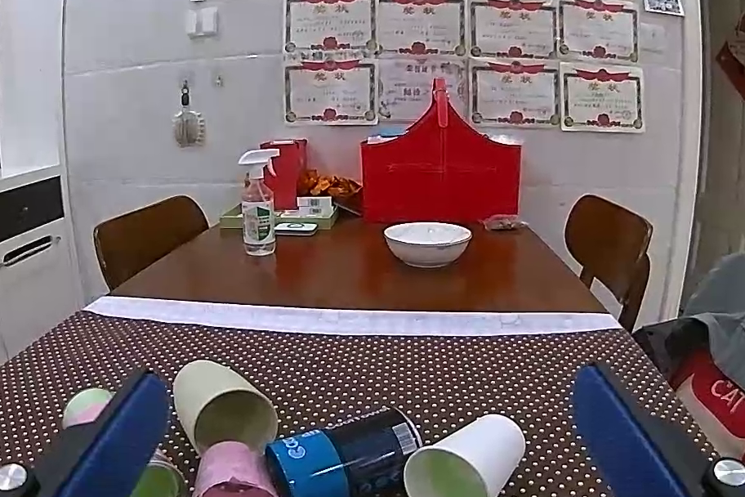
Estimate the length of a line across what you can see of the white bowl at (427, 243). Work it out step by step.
Real size: about 15.0 cm
Opposite edges: (387, 245), (468, 245)
Apparent size = 468 - 387 = 81 px
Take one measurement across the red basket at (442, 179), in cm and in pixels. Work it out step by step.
Real size: about 41.6 cm
Opposite edges: (359, 148), (522, 155)
Apparent size = sqrt((522 - 359)^2 + (155 - 148)^2) = 163 px
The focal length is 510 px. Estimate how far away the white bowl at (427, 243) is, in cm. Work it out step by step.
Distance from the camera = focal length * real size / apparent size = 510 * 15.0 / 81 = 94.4 cm
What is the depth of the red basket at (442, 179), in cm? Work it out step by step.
Distance from the camera = focal length * real size / apparent size = 510 * 41.6 / 163 = 130.2 cm
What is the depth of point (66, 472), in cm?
7.0
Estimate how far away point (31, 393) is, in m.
0.45
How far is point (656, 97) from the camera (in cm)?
135.8
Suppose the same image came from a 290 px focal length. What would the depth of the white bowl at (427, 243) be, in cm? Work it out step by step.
Distance from the camera = focal length * real size / apparent size = 290 * 15.0 / 81 = 53.7 cm
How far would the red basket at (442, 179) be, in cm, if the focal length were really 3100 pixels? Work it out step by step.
Distance from the camera = focal length * real size / apparent size = 3100 * 41.6 / 163 = 791.2 cm
